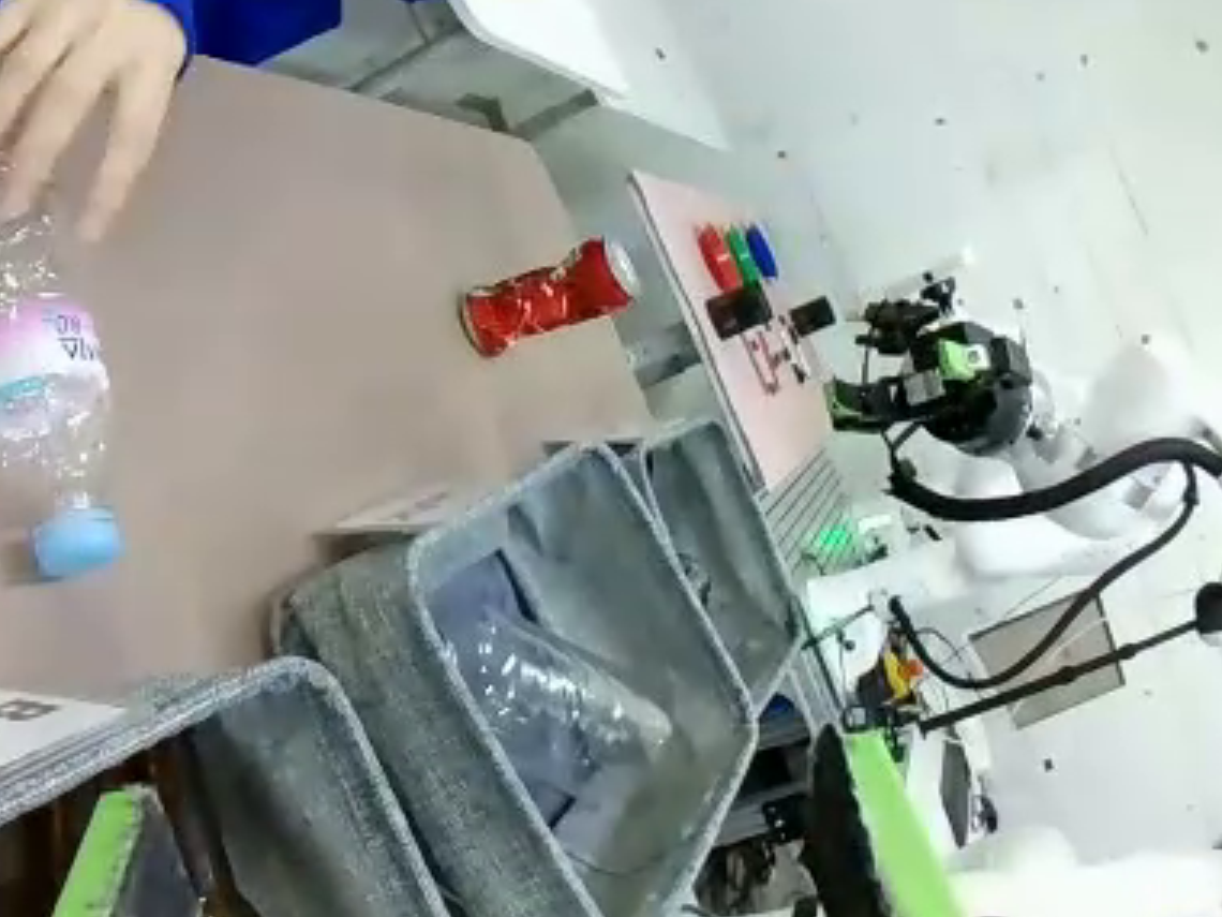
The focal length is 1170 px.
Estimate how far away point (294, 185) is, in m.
0.707
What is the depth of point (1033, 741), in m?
2.875
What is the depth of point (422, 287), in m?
0.810
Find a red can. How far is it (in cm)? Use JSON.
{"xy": [545, 294], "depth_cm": 81.9}
